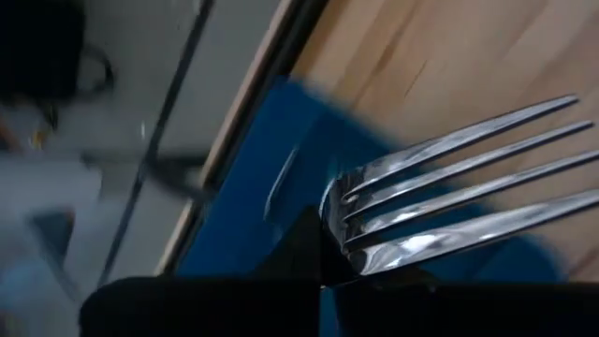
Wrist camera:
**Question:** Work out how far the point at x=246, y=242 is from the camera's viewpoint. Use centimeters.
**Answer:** about 29.8 centimeters

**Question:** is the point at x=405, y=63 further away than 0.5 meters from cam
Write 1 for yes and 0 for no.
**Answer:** 0

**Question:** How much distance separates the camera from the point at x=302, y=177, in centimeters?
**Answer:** about 26.5 centimeters

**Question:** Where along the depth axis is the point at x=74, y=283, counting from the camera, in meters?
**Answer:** about 2.124 meters

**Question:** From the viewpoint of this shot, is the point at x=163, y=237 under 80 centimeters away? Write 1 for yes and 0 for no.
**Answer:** 0

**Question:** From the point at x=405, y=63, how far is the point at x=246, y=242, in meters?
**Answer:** about 0.213 meters

